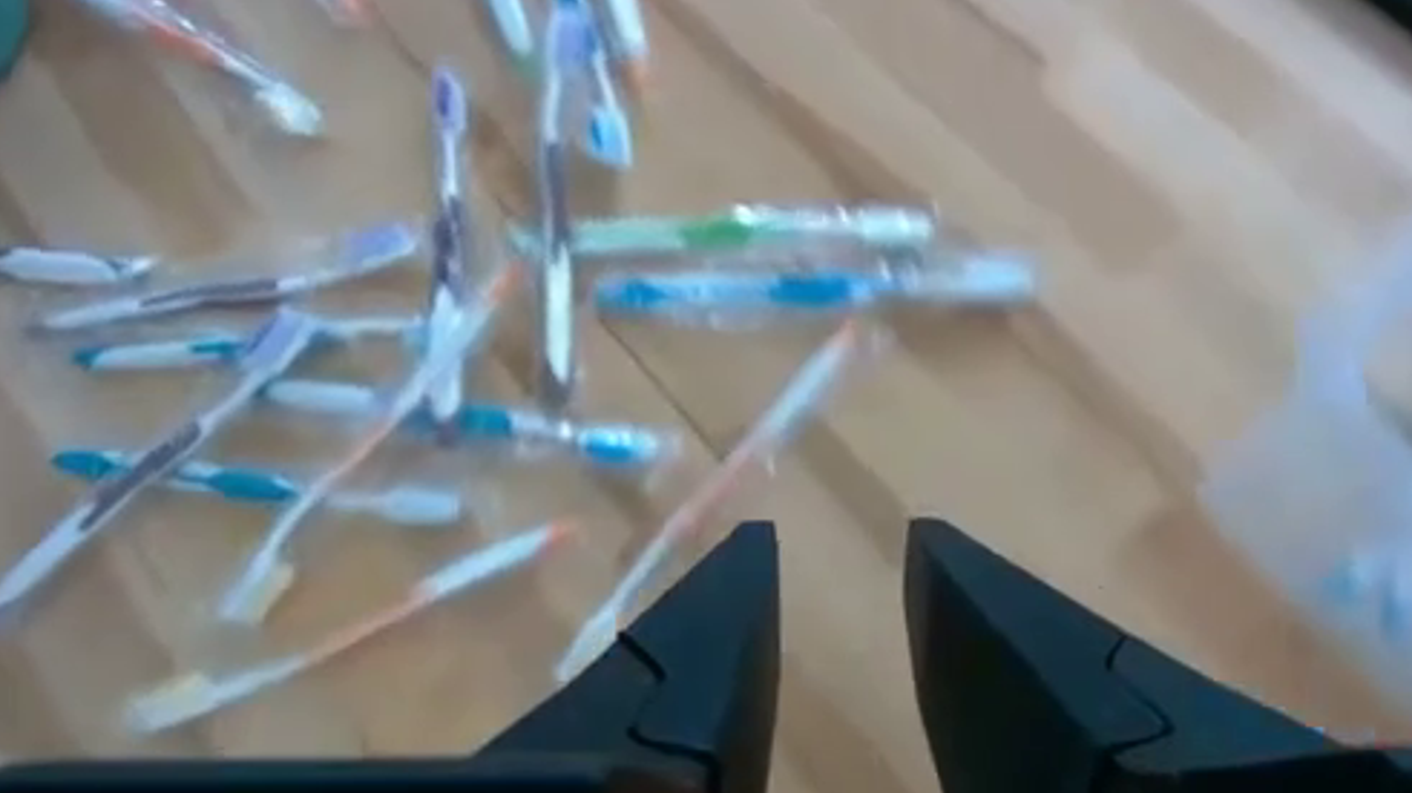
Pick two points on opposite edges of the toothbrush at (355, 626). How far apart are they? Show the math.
Actual span ≈ 19.1 cm
Endpoints: (127, 724), (574, 534)
Span in the image = √((574 - 127)² + (724 - 534)²) = 486 px
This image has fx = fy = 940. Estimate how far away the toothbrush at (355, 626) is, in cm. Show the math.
Depth = focal length · actual span / span in the image = 940 · 19.1 / 486 = 36.9 cm
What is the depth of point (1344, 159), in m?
0.402
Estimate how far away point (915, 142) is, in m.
0.420
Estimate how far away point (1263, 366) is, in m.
0.377
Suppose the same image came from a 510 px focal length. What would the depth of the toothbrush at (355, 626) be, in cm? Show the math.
Depth = focal length · actual span / span in the image = 510 · 19.1 / 486 = 20.0 cm
